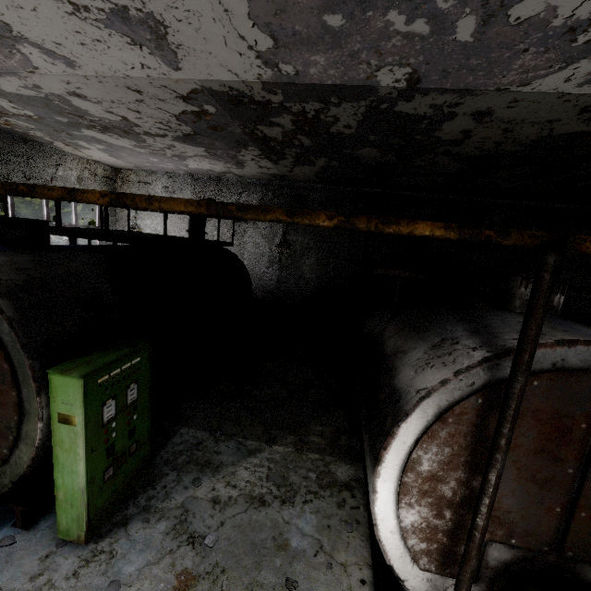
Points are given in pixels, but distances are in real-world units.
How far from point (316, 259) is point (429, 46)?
10741 mm

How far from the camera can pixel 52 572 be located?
3635 millimetres

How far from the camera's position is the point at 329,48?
4.03m

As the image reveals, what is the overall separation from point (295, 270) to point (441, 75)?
1071 centimetres

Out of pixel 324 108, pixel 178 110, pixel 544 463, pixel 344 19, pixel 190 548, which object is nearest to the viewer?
pixel 544 463

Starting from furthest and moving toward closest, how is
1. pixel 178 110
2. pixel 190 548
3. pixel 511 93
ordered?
pixel 178 110
pixel 511 93
pixel 190 548

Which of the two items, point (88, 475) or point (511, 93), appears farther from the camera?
point (511, 93)

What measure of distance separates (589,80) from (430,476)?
566 cm

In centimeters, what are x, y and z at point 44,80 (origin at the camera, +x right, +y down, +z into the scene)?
(-506, -433, 596)

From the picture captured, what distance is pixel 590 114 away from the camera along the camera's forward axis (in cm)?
499

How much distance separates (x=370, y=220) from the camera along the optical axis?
90.4 inches

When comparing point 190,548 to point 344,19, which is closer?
point 344,19

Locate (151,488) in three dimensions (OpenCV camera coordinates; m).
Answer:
(-2.40, 3.22, 4.95)

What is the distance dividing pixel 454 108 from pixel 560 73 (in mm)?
1511

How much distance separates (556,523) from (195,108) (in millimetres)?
8740

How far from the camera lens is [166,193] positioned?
49.2 feet

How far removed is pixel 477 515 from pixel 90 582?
4477 mm

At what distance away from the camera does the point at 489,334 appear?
314cm

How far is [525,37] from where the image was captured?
3.45m

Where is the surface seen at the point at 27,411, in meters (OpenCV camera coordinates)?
(-3.37, 1.46, 3.71)

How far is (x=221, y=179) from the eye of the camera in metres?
14.5

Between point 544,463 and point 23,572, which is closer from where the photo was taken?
point 544,463

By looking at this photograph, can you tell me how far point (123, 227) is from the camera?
1568cm
